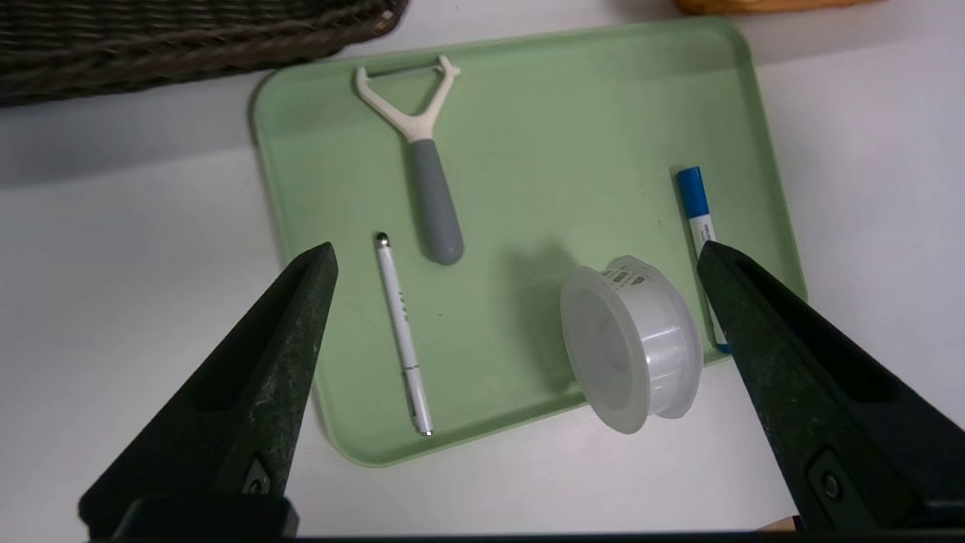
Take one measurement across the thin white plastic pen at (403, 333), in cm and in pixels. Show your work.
True size ~ 14.1 cm
Edges: (381, 232), (425, 435)
Apparent size = sqrt((425 - 381)**2 + (435 - 232)**2) = 208 px
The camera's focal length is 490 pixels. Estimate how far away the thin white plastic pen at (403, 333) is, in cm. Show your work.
Depth = focal length * true size / apparent size = 490 * 14.1 / 208 = 33.2 cm
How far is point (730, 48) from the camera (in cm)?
39.7
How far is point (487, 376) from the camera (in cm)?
34.6
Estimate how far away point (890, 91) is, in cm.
42.7
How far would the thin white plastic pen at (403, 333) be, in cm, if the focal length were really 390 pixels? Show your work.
Depth = focal length * true size / apparent size = 390 * 14.1 / 208 = 26.4 cm
